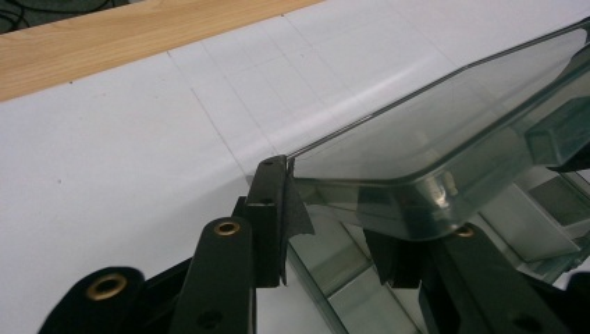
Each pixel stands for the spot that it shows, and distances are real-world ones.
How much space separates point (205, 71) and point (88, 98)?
0.307 ft

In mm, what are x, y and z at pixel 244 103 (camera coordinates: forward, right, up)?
(253, -43, 53)

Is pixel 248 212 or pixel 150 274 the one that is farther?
pixel 150 274

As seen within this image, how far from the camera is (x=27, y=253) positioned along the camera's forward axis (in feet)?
0.594

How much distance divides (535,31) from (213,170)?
0.400 metres

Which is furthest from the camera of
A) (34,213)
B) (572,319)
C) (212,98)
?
(212,98)

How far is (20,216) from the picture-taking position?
0.190m

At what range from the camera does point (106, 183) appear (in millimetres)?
207

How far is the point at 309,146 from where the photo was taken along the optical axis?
235 mm

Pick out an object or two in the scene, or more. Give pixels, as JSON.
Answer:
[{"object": "lid", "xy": [445, 131]}]

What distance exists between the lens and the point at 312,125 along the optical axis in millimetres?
250

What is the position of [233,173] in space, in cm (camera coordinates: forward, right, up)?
(22.2, -4.6, -0.4)

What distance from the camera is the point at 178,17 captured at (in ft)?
1.037

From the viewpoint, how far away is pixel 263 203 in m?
0.083

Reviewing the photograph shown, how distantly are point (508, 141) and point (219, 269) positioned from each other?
0.076m

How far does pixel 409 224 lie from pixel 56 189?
22.9 cm

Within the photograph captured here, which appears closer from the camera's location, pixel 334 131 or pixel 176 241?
pixel 176 241

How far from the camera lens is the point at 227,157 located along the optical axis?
0.227m
